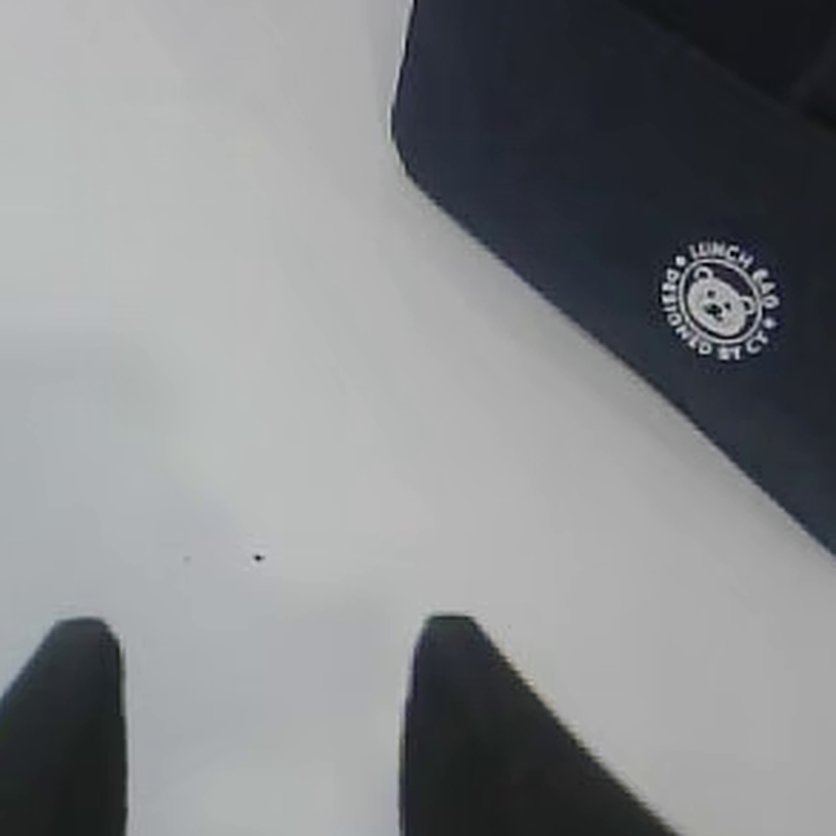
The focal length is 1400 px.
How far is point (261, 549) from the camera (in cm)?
37.7
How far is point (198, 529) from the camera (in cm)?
38.2
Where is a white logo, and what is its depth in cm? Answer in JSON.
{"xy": [723, 303], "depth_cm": 36.2}
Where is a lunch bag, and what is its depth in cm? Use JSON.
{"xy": [780, 61], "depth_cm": 32.5}
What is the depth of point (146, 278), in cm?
44.3
